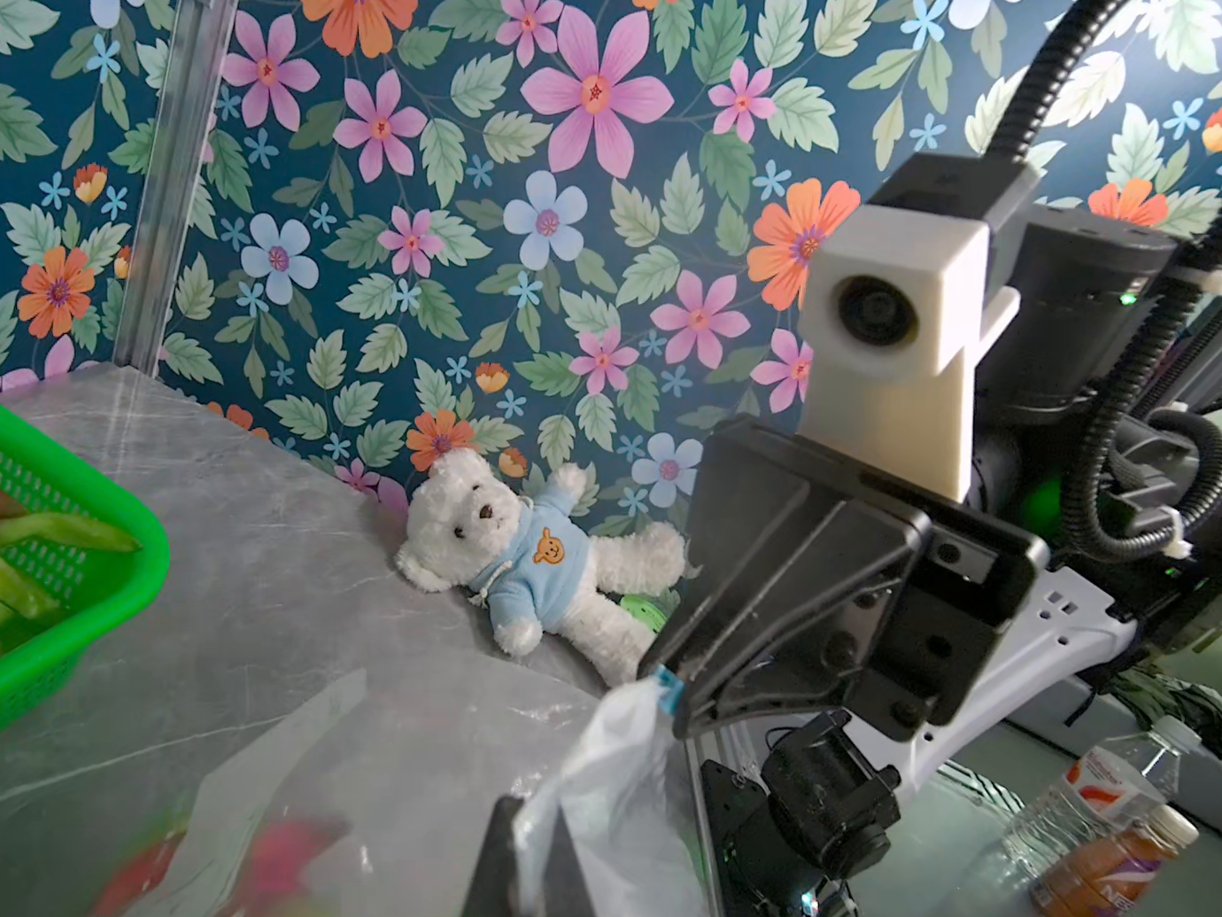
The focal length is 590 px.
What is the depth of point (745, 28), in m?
0.557
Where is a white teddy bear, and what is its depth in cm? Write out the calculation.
Pixel: (497, 543)
Opposite edges: (410, 502), (614, 591)
Apparent span = sqrt((614 - 410)**2 + (591 - 502)**2) = 223 px
True span ~ 24.5 cm
Distance from the camera = focal length * true span / apparent span = 590 * 24.5 / 223 = 64.8 cm
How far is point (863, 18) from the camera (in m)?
0.547
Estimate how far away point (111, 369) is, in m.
0.647
